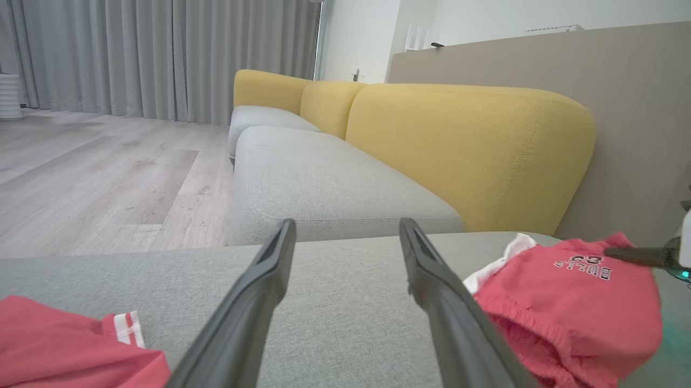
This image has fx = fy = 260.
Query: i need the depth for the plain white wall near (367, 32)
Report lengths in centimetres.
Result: 196.5 centimetres
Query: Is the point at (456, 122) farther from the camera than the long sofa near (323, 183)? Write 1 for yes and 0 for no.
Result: 1
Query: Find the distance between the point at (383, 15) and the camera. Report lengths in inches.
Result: 69.3 inches
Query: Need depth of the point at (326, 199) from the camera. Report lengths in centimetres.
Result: 57.5 centimetres
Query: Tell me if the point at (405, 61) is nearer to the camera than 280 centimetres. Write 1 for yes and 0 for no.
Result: 1
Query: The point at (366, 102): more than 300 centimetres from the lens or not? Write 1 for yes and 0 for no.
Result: 0
